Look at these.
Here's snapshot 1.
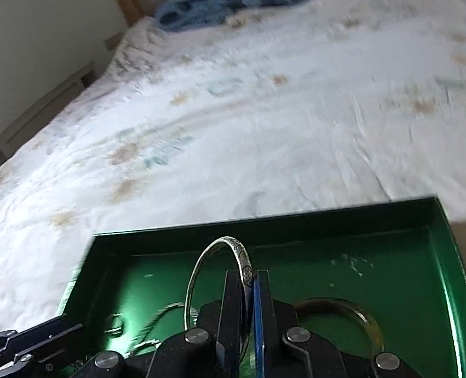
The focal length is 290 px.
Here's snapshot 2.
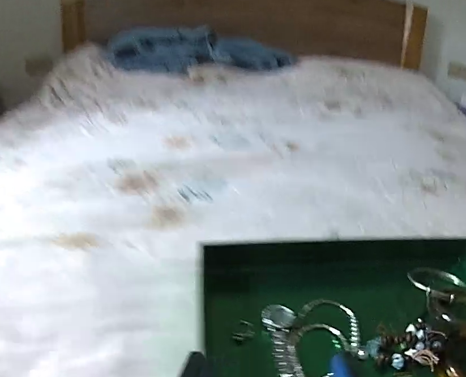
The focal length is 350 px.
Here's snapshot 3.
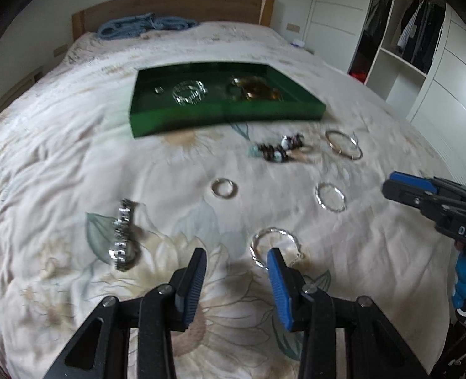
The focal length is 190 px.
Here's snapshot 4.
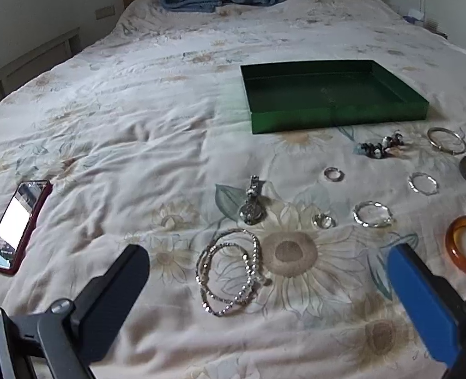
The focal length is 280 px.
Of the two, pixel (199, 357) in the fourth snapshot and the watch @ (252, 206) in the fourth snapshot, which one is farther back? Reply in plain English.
The watch @ (252, 206) in the fourth snapshot is further away.
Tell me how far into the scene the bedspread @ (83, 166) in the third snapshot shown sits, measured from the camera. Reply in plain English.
Depth: 17.7 centimetres.
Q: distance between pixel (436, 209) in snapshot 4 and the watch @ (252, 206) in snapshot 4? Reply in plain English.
About 20.6 centimetres.
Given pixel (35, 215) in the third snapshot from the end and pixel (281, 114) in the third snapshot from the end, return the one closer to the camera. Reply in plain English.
Pixel (35, 215) in the third snapshot from the end.
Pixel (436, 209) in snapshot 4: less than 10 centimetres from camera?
No
